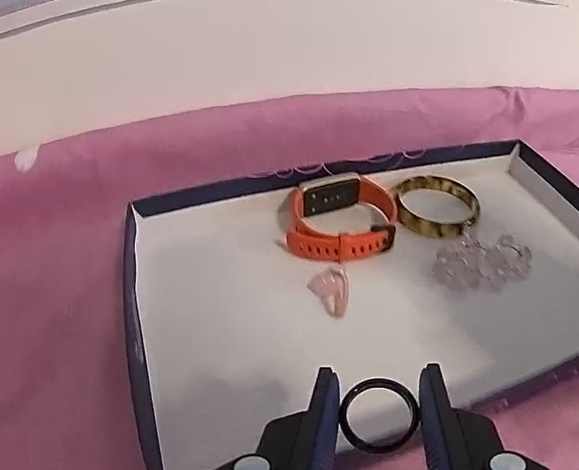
pixel 339,337 z distance from camera: 226 mm
pixel 245,250 range from camera: 278 mm
camera depth of pixel 374,276: 258 mm
